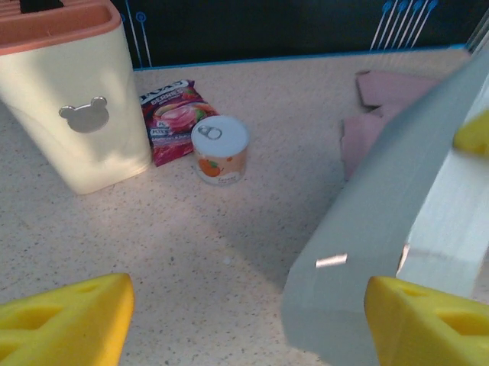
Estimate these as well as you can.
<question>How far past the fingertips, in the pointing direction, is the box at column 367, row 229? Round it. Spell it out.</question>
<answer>three inches</answer>
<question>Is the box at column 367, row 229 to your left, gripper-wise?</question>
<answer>no</answer>
